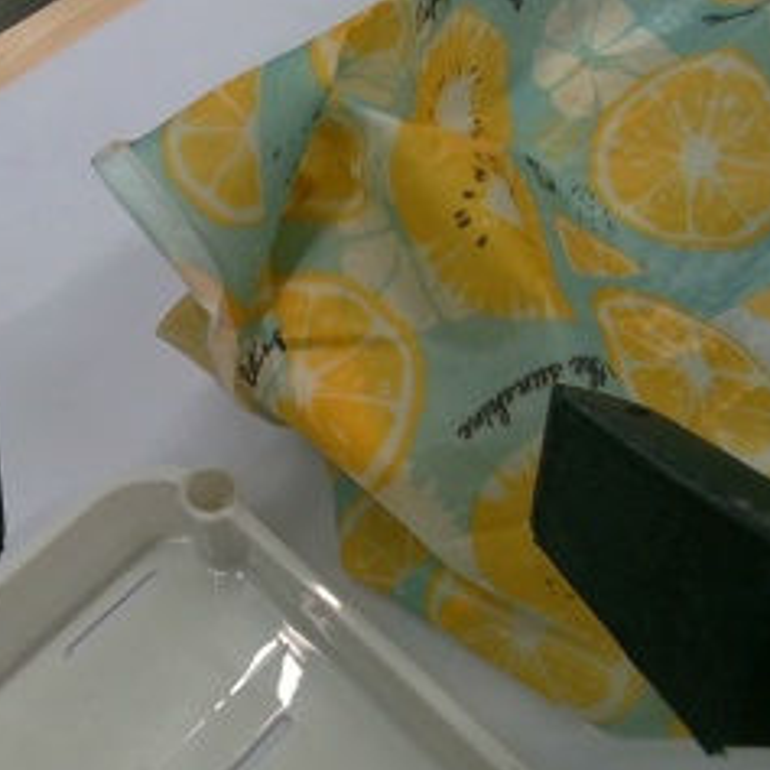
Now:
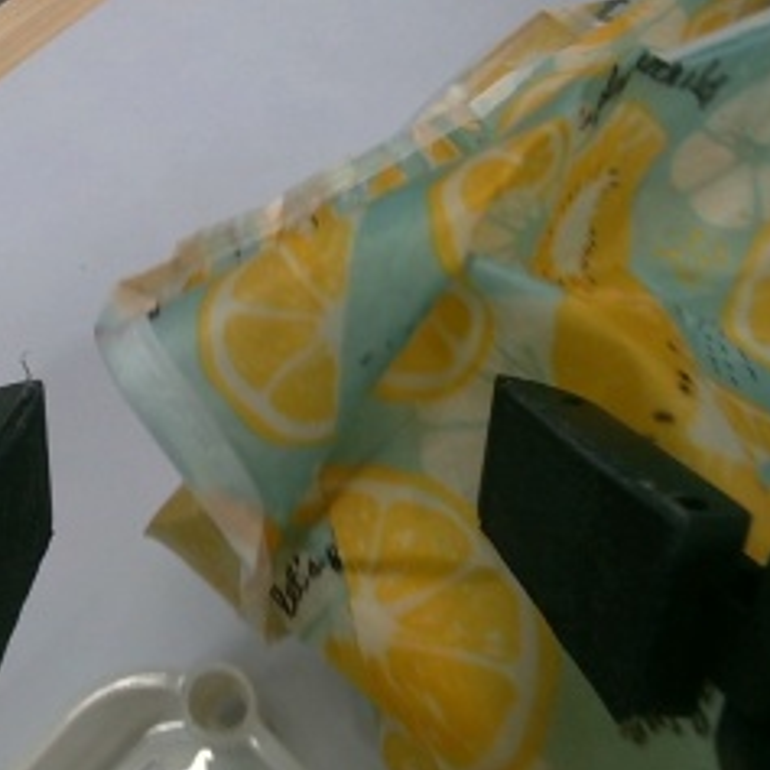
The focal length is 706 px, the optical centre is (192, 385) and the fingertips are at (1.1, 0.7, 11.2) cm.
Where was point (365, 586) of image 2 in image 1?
[300, 357]
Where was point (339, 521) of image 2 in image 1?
[282, 312]
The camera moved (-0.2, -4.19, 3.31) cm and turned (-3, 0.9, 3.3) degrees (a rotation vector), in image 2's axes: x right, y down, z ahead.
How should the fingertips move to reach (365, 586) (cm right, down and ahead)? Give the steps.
Match in image 1: (300, 357)
Lens distortion: small
Corrected for the turn = (300, 357) rotated by (3, -0.9, -3.3) degrees = (286, 314)
Shift in y = 314 - 586 = -272 px
Pixels from centre = 314 - 385 = -71 px
Depth = (focal length · move down - pixels from centre · move ahead) / shift = (706 · (-4.19) - (-71) · 3.31) / (-272) = (-2958.14 - (-235.01)) / (-272) = -2723.13 / (-272) = 10.0 cm
Right of the camera = (x - centre x) · depth / focal length = (365 - 192) · 10.0 / 706 = 2.5 cm
Down from the camera = (y - centre y) · depth / focal length = (586 - 385) · 10.0 / 706 = 2.8 cm
Offset = (right, down, depth) - fingertips = (2.5, 2.8, 10.0) - (1.1, 0.7, 11.2) = (1.4, 2.1, -1.2) cm
Between the fingers? maybe
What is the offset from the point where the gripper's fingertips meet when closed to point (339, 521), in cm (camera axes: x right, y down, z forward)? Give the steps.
Match in image 1: (282, 312)
Lens distortion: small
Corrected for the turn = (282, 312) rotated by (3, -0.9, -3.3) degrees = (266, 270)
Shift in y = 270 - 521 = -251 px
Pixels from centre = 270 - 385 = -115 px
Depth = (focal length · move down - pixels from centre · move ahead) / shift = (706 · (-4.19) - (-115) · 3.31) / (-251) = (-2958.14 - (-380.65)) / (-251) = -2577.49 / (-251) = 10.3 cm
Right of the camera = (x - centre x) · depth / focal length = (339 - 192) · 10.3 / 706 = 2.1 cm
Down from the camera = (y - centre y) · depth / focal length = (521 - 385) · 10.3 / 706 = 2.0 cm
Offset = (right, down, depth) - fingertips = (2.1, 2.0, 10.3) - (1.1, 0.7, 11.2) = (1.0, 1.3, -0.9) cm
Between the fingers? yes
